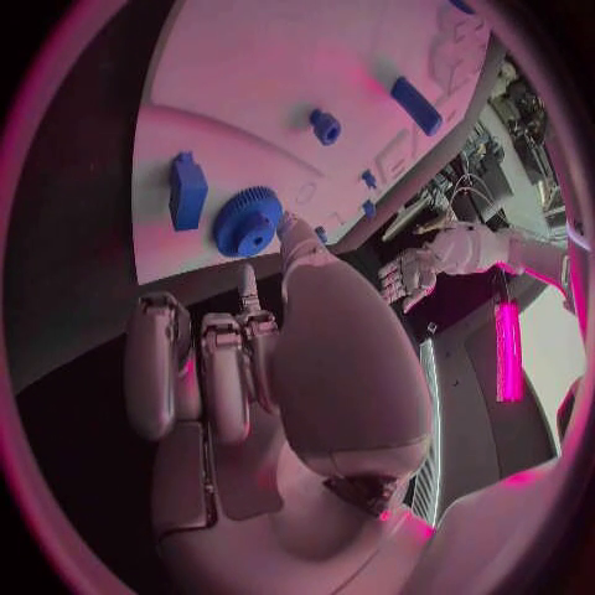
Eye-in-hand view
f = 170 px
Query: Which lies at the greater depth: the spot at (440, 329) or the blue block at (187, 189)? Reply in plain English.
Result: Checking the spot at (440, 329) against the blue block at (187, 189), the farther from the camera turns out to be the spot at (440, 329).
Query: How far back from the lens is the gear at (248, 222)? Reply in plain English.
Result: From the lens, the gear at (248, 222) is about 116 mm away.
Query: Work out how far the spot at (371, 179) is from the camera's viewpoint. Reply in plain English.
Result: The z-distance from the camera to the spot at (371, 179) is 186 mm.
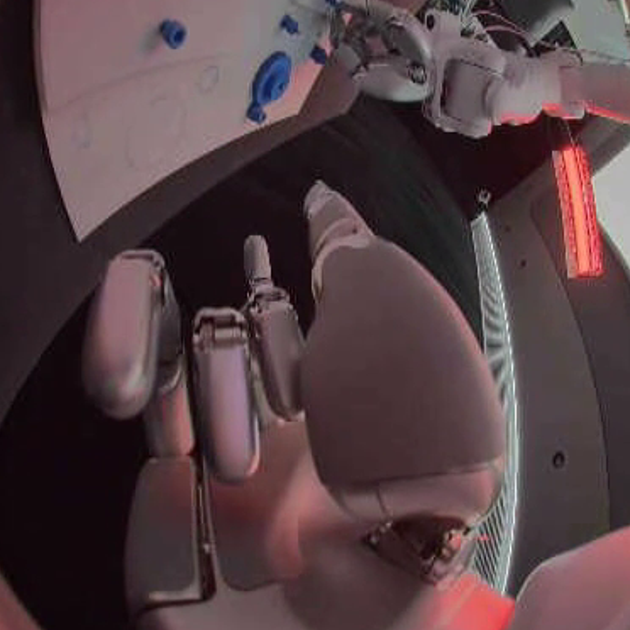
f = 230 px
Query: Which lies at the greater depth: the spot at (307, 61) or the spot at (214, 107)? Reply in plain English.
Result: Checking the spot at (307, 61) against the spot at (214, 107), the farther from the camera turns out to be the spot at (307, 61).
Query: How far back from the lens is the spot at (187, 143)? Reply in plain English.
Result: From the lens, the spot at (187, 143) is about 192 mm away.
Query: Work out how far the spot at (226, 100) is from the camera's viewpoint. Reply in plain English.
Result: The z-distance from the camera to the spot at (226, 100) is 194 mm.
